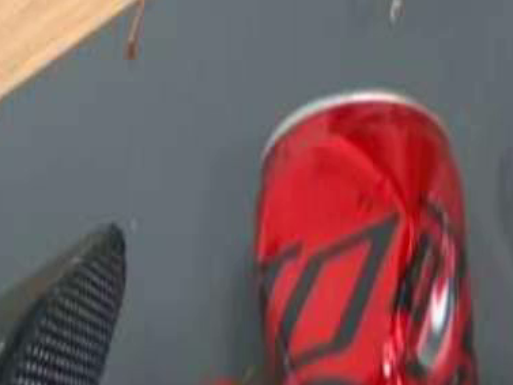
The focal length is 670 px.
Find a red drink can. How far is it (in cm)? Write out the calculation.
Location: (365, 295)
Opposite edges: (273, 376), (474, 360)
Apparent size = sqrt((474 - 273)**2 + (376 - 360)**2) = 202 px
True size ~ 4.8 cm
Depth = focal length * true size / apparent size = 670 * 4.8 / 202 = 15.9 cm
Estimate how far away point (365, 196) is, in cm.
16.7
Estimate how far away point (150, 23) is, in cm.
29.2
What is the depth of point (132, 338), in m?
0.232
